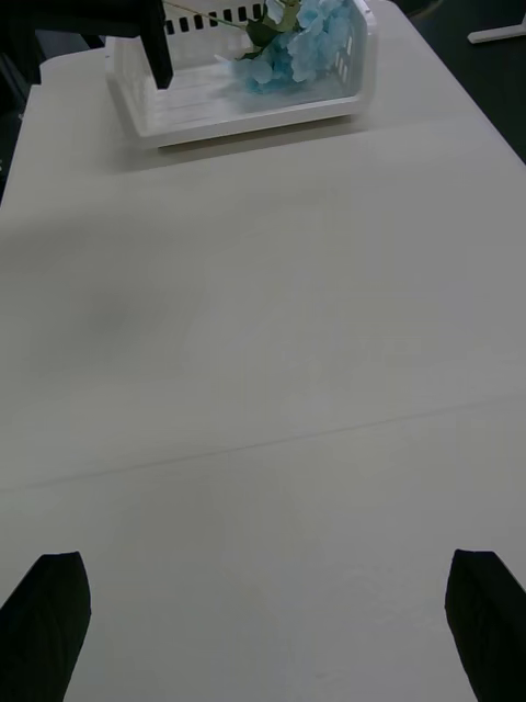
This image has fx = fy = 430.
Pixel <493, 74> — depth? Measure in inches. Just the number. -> 80.9
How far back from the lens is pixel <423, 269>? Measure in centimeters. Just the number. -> 48.7
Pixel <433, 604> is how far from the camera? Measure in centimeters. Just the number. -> 31.7
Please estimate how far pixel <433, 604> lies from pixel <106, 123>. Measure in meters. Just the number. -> 0.802
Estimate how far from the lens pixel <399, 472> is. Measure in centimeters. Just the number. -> 37.1
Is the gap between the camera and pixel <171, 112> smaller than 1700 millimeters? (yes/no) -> Yes.
